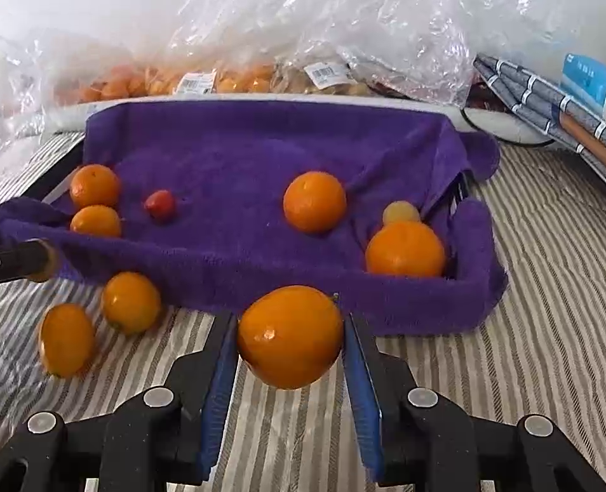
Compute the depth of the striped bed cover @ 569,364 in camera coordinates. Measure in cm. approx. 17.3 cm
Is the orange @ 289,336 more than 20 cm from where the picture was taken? no
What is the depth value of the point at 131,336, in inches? approx. 7.9 in
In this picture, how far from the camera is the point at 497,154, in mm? approx. 296 mm
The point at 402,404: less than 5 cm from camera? no
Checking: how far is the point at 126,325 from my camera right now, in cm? approx. 19.2 cm
